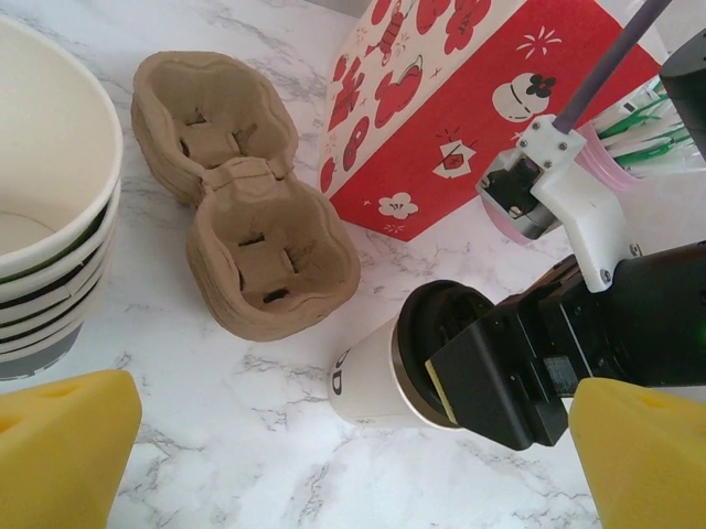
What's nearer the camera in this picture, the cream-white cup at pixel [381, 380] or the bag at pixel [463, 121]? Reply in plain English.
Answer: The cream-white cup is the nearer one.
Estimate how far from the lens point [605, 435] is. Reply in plain English.
Answer: Around 8.3 centimeters.
From the camera's viewpoint, is point [263, 23] closer in than point [627, 79]? Write 1 for yes and 0 for no.
Answer: 0
How far does the bag at pixel [463, 121] sit from point [275, 164]? Reply in plain English.
Answer: About 14.2 centimeters, straight-line.
Going by depth from the camera, is point [275, 164] the nearer one relative to point [675, 125]? Write 1 for yes and 0 for no.
Answer: 1
Looking at this photo, would you say point [665, 319] is nearer to the camera than point [93, 399]? Write 1 for yes and 0 for no.
Answer: 0
